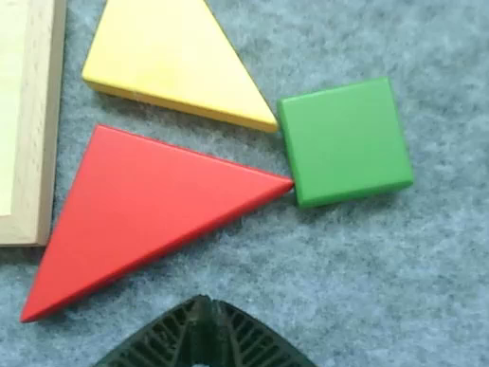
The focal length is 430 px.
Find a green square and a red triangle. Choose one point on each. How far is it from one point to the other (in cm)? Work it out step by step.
Green square: at (346, 149), depth ≈ 12.8 cm
Red triangle: at (144, 196), depth ≈ 13.1 cm
Offset in the image plane ≈ 6.3 cm
Depth offset = 13.1 − 12.8 = 0.3 cm
Straight-line distance = √(offset in the image plane² + depth offset²) = √(6.3² + 0.3²) = 6.3 cm
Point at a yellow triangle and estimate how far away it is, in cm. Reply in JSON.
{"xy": [163, 52], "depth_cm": 13.7}
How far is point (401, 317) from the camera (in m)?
0.129
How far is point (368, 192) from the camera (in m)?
0.127
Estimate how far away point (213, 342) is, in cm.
11.3
